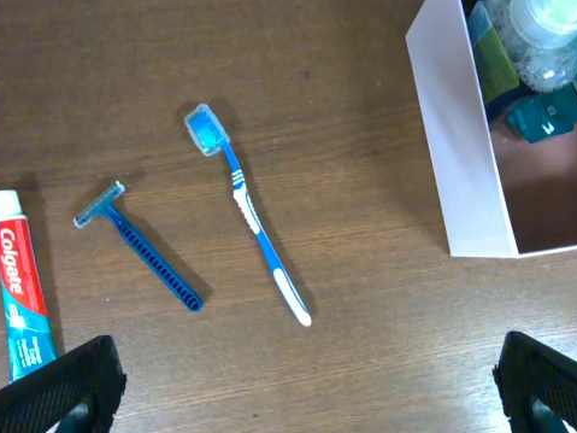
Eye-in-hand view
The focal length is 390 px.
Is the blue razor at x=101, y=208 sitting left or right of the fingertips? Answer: left
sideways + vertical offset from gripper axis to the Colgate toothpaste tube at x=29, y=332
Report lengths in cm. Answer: 20.6 to the left, 12.7 down
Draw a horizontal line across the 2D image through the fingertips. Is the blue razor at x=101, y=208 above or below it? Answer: above
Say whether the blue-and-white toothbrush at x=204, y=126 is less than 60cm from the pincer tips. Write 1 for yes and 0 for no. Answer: 1
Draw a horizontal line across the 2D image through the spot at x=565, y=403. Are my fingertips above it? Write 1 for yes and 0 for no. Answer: 1
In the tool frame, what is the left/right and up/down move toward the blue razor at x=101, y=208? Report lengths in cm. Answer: 16.1 to the left, 5.2 down
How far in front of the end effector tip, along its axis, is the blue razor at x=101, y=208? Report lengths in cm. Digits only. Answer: 19.7
